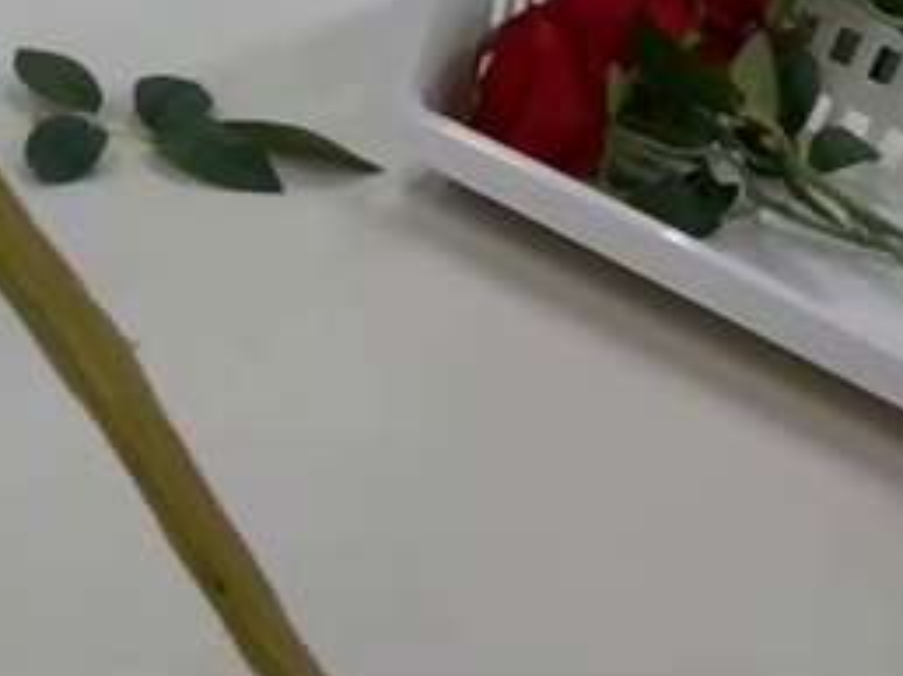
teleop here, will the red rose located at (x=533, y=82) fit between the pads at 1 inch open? no
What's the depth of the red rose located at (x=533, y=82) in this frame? 23.8 inches
